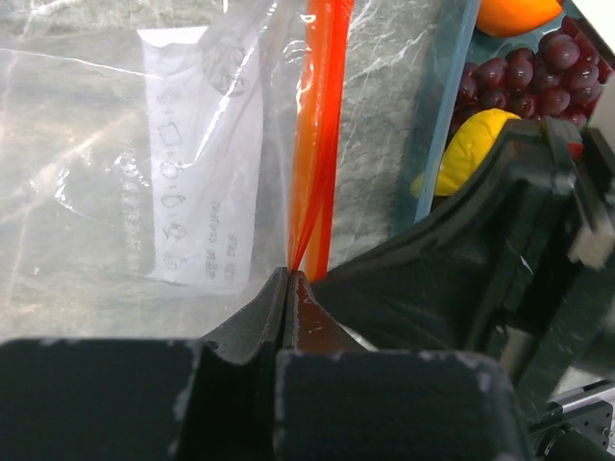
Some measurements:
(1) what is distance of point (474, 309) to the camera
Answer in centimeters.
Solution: 13.2 centimeters
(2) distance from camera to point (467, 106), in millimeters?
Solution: 285 millimeters
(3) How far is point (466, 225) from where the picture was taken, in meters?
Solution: 0.119 meters
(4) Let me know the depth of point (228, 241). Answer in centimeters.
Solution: 27.5 centimeters
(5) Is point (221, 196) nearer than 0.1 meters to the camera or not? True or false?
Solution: false
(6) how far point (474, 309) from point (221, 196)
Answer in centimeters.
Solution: 18.9 centimeters
